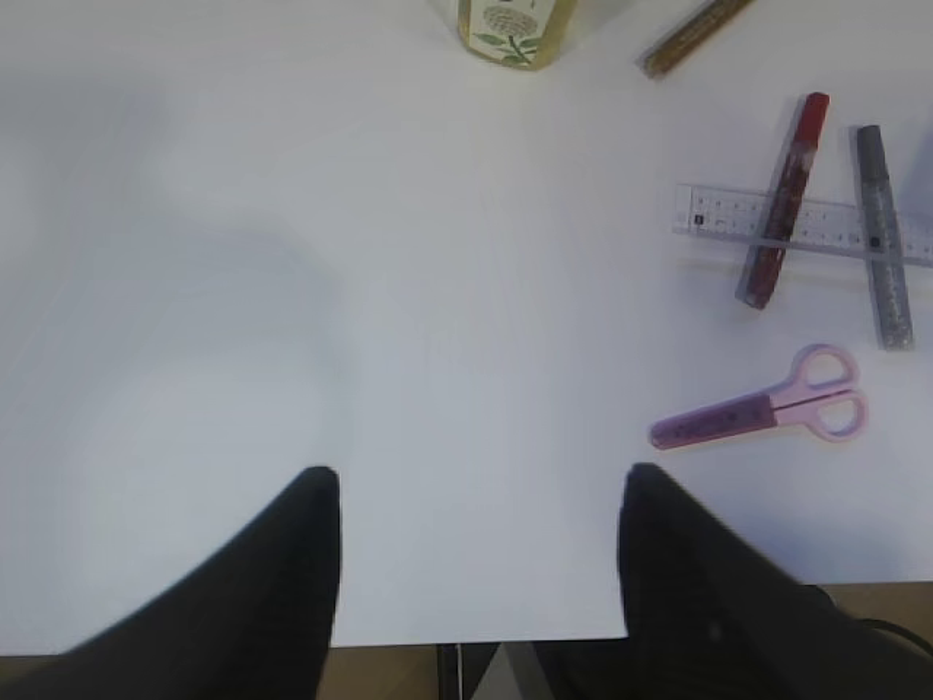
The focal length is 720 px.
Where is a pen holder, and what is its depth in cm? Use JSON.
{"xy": [513, 32], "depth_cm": 37.7}
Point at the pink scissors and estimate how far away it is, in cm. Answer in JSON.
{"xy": [795, 401], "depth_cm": 40.1}
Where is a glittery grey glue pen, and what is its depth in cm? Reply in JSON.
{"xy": [882, 234], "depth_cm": 41.2}
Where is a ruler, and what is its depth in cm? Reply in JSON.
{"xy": [707, 212], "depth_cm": 41.4}
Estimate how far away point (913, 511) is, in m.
0.403
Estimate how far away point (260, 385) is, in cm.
38.7
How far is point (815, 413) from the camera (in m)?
0.403
